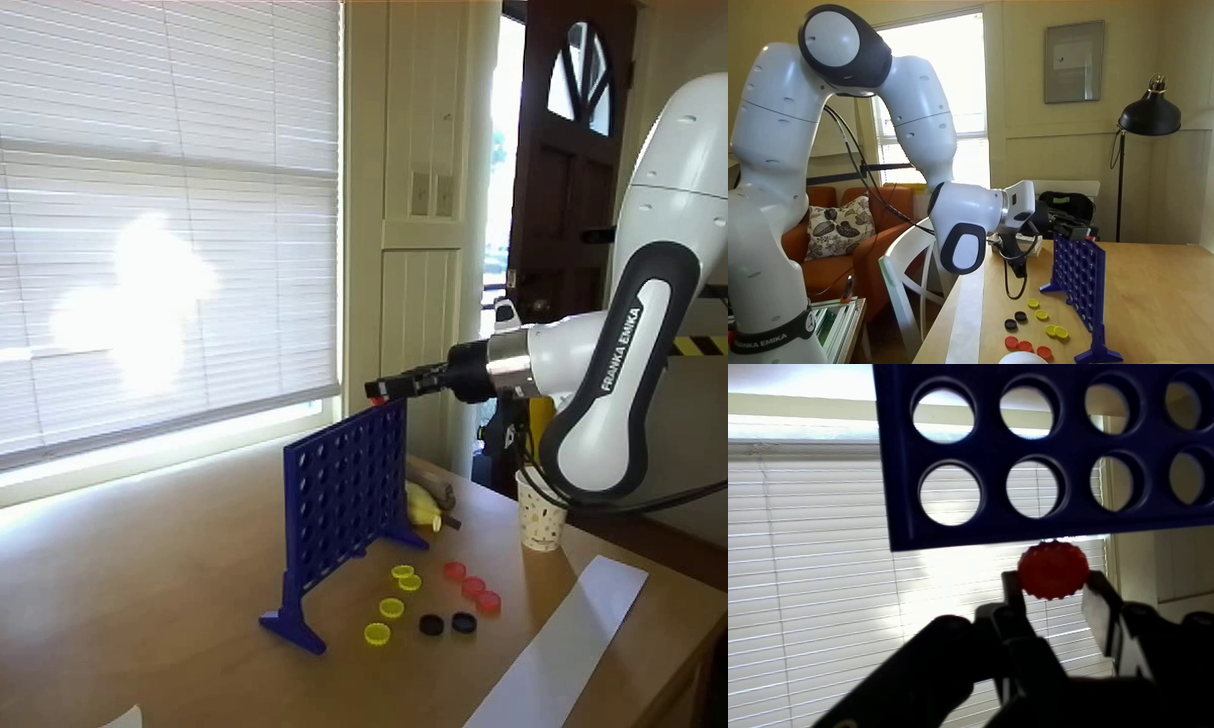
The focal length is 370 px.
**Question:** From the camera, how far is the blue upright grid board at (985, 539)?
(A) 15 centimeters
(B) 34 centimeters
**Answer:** A

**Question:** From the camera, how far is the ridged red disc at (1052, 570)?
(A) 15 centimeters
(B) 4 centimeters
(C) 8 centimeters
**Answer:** A

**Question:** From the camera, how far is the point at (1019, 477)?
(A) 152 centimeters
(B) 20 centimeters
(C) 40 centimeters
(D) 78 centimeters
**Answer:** D

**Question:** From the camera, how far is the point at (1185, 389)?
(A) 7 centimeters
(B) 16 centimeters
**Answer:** B

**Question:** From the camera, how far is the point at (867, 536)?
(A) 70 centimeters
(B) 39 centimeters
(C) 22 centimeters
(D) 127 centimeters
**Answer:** A

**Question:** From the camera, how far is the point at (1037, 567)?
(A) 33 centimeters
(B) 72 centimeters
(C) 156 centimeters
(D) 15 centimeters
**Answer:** D

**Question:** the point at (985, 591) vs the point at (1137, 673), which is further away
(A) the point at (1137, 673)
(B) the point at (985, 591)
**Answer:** B

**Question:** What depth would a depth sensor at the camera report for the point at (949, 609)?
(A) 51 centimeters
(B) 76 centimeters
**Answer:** B

